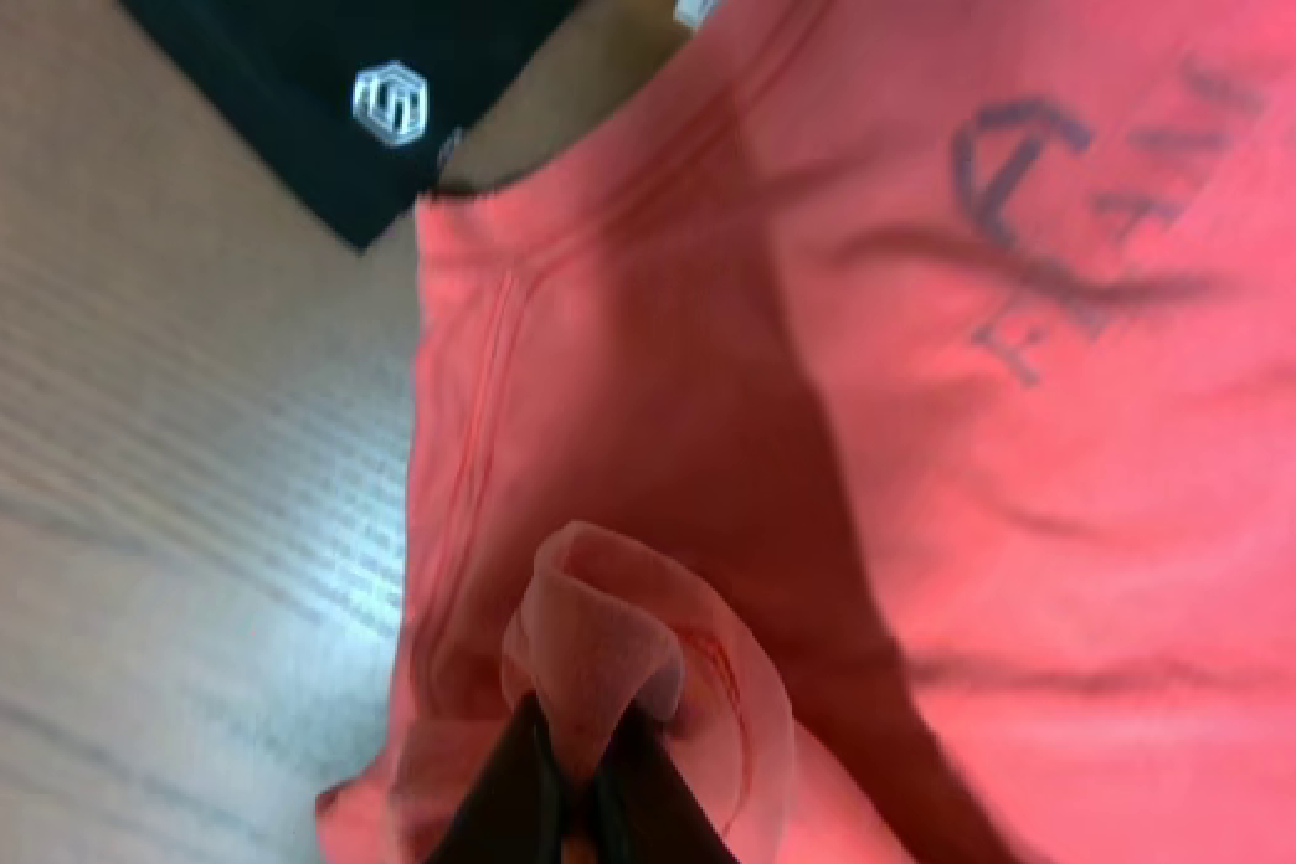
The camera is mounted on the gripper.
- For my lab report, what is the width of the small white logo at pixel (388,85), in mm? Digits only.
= 17
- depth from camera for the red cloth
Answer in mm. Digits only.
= 212
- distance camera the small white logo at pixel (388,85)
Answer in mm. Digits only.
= 191
